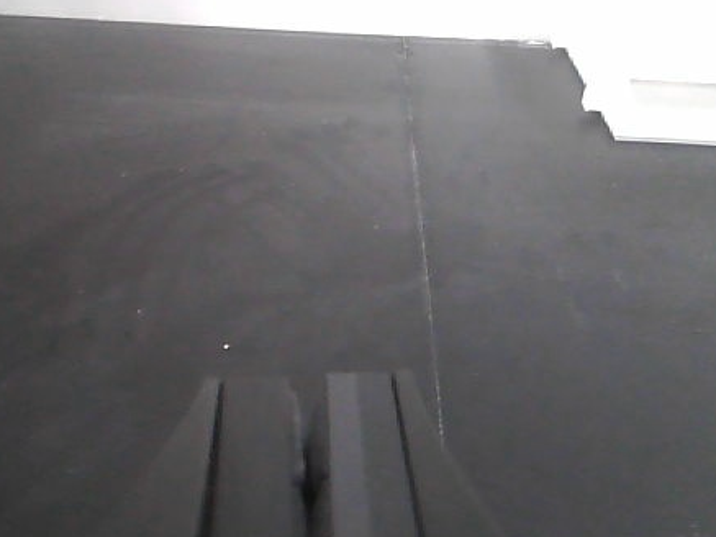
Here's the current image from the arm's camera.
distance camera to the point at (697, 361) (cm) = 38.3
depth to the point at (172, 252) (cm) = 42.4
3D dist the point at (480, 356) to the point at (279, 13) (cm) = 47.3
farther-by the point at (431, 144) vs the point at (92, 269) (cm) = 14.7
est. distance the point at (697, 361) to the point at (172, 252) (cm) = 25.9
